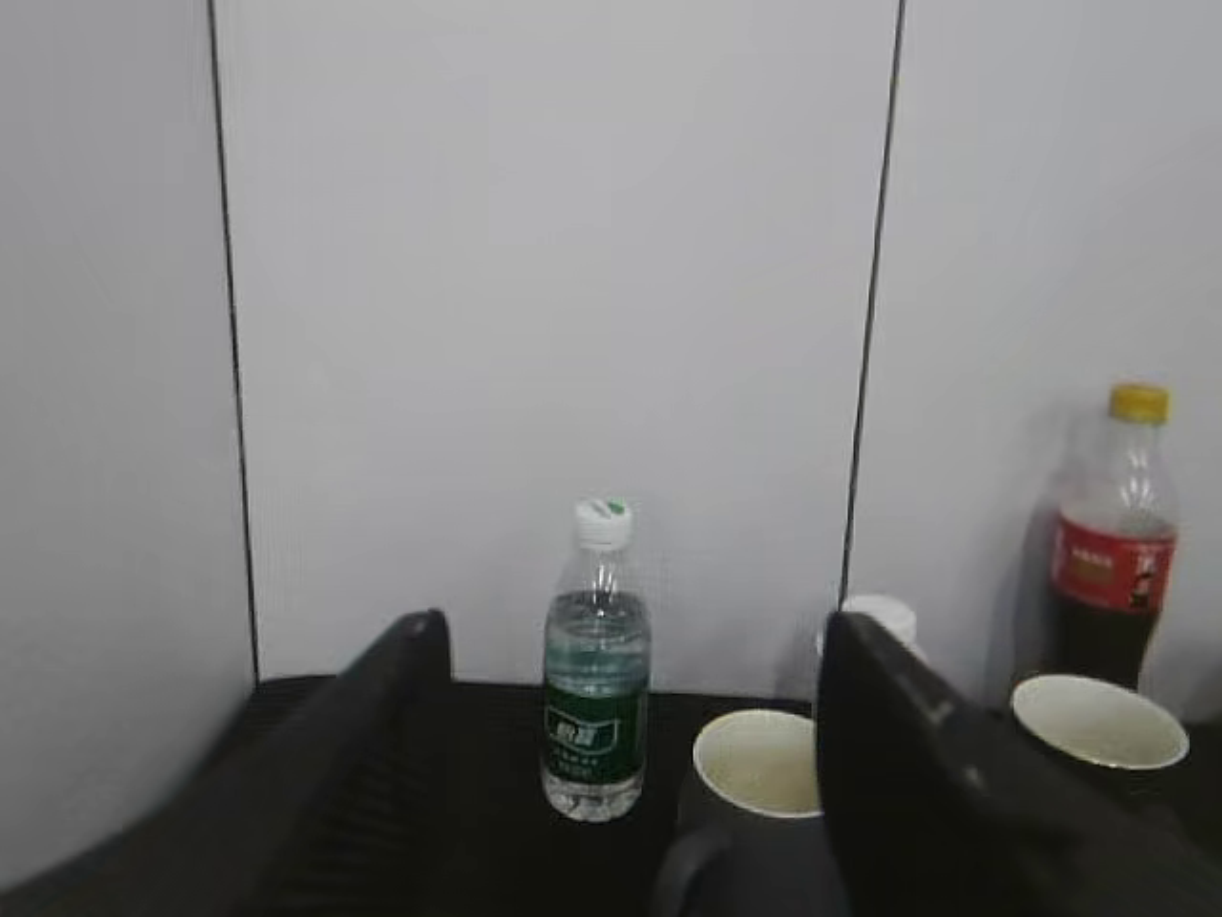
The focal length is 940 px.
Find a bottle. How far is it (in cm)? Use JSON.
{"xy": [596, 639], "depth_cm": 49.4}
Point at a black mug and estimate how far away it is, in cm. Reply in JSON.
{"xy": [749, 854], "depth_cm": 40.5}
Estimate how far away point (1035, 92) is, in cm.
54.6
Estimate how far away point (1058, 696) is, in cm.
51.1
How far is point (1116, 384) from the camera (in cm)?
58.0
